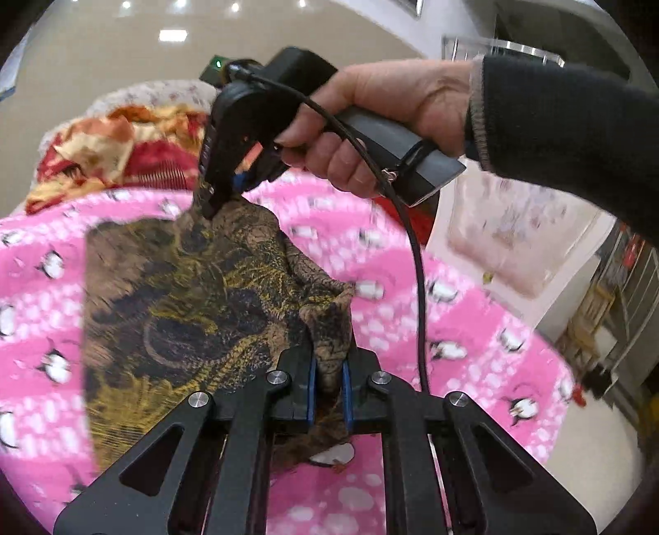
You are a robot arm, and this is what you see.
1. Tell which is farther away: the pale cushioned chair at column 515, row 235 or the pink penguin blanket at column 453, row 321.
The pale cushioned chair
